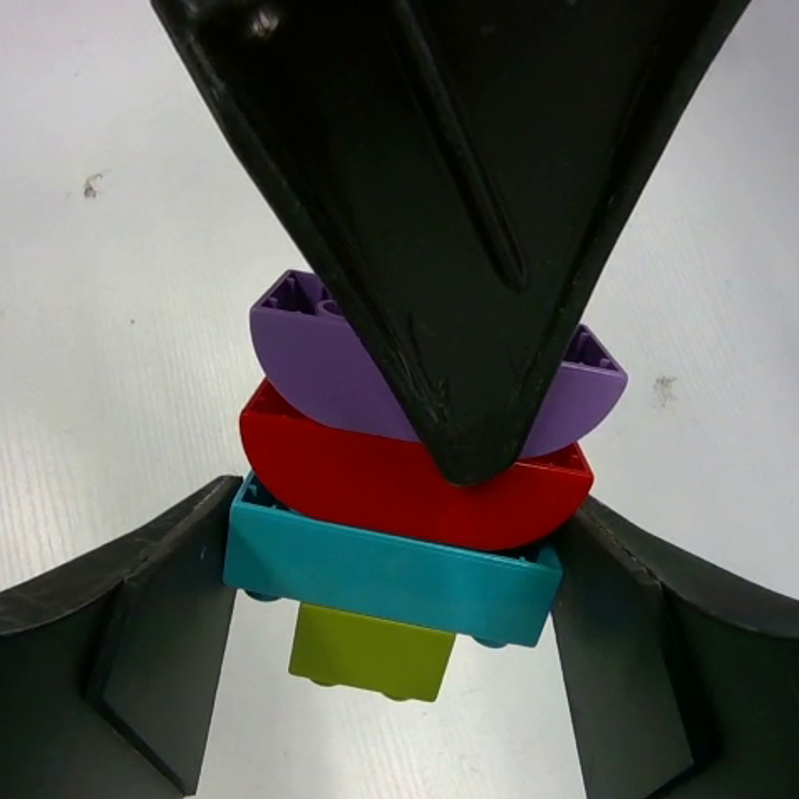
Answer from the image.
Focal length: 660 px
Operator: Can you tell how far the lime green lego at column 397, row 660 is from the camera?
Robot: The distance between the lens and the lime green lego at column 397, row 660 is 129 mm.
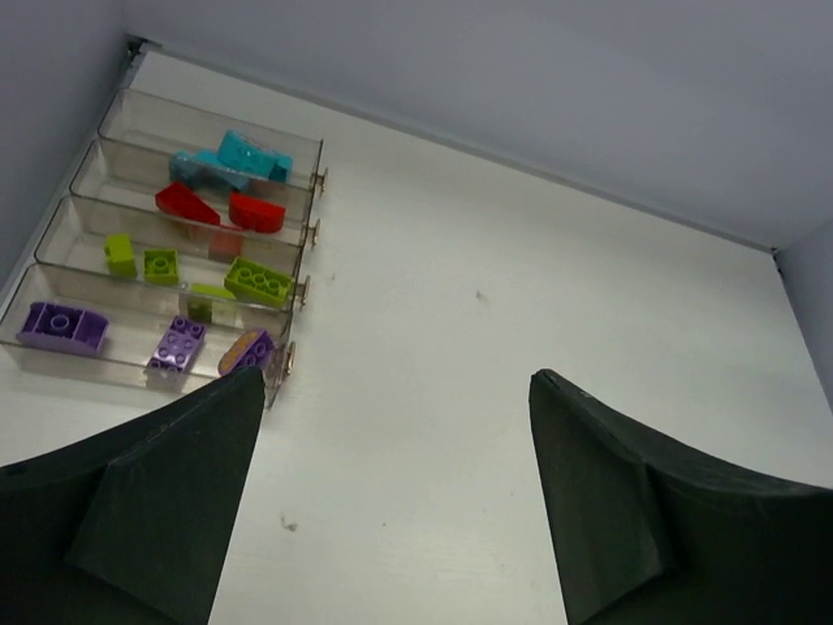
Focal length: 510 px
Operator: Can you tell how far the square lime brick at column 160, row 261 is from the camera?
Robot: The distance between the lens and the square lime brick at column 160, row 261 is 517 mm.
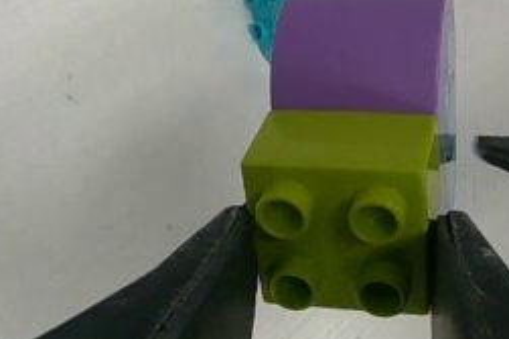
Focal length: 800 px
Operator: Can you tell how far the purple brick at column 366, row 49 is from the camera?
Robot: The distance between the lens and the purple brick at column 366, row 49 is 143 mm.
